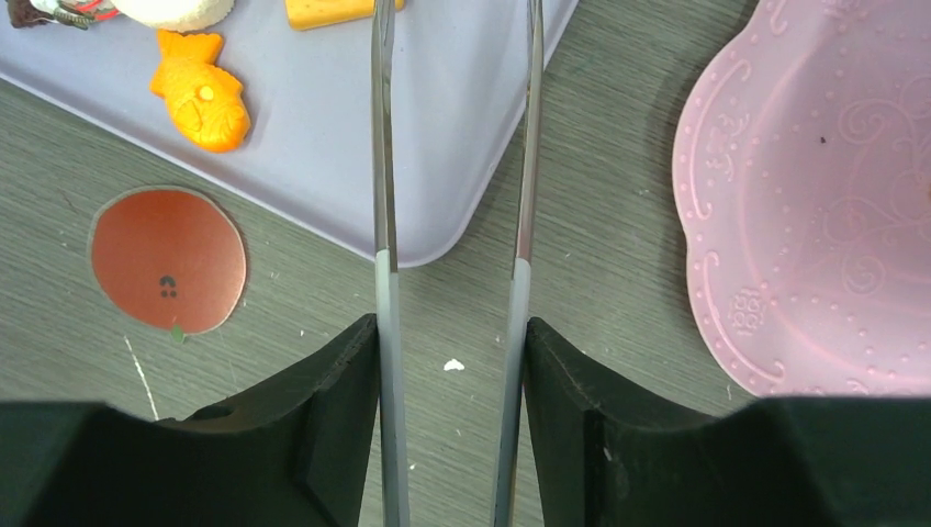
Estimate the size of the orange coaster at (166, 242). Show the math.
True size ≈ 8.8 cm
Edges: (96, 221), (240, 293)
Size in pixels = √((240 − 96)² + (293 − 221)²) = 161 px
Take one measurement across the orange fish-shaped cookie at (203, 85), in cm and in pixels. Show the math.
True size ≈ 3.3 cm
Edges: (166, 102), (231, 74)
Size in pixels = √((231 − 166)² + (102 − 74)²) = 71 px
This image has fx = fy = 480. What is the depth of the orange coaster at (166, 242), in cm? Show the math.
Distance = focal length × true size ÷ size in pixels = 480 × 8.8 ÷ 161 = 26.2 cm
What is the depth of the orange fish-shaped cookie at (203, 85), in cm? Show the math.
Distance = focal length × true size ÷ size in pixels = 480 × 3.3 ÷ 71 = 22.3 cm
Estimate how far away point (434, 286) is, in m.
0.246
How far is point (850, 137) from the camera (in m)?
0.218
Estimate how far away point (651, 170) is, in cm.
23.0
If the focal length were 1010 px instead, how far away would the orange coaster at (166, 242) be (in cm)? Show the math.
Distance = focal length × true size ÷ size in pixels = 1010 × 8.8 ÷ 161 = 55.2 cm
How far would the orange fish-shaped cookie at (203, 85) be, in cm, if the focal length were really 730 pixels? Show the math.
Distance = focal length × true size ÷ size in pixels = 730 × 3.3 ÷ 71 = 33.9 cm
